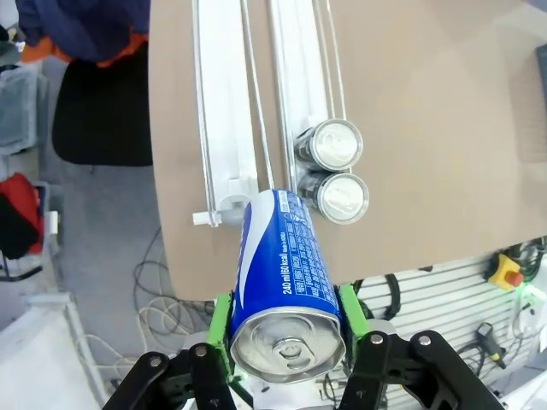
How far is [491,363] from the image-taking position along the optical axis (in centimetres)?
74.7

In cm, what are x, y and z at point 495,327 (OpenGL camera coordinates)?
(64.8, -32.1, -73.3)

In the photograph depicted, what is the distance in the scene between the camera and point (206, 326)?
1.420m

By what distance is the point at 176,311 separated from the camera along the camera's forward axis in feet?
4.573

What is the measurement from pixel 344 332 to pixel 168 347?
5.071 ft

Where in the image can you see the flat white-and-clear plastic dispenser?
(224, 128)

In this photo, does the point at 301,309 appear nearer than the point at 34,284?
Yes

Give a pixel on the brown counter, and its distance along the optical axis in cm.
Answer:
[427,128], 47.3 cm

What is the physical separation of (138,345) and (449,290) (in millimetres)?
1438

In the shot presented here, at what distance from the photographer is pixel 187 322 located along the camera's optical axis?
140.8 cm

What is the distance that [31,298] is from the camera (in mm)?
1283

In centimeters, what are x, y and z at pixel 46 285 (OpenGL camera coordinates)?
(-124.2, -34.5, -129.3)

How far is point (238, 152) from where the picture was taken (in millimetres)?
438

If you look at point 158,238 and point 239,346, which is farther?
point 158,238

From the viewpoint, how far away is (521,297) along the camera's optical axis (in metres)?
0.709

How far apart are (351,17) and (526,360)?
3.991 ft

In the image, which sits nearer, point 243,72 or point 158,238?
point 243,72

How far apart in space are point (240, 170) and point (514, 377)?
1160mm

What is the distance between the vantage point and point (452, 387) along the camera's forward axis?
7.4 centimetres
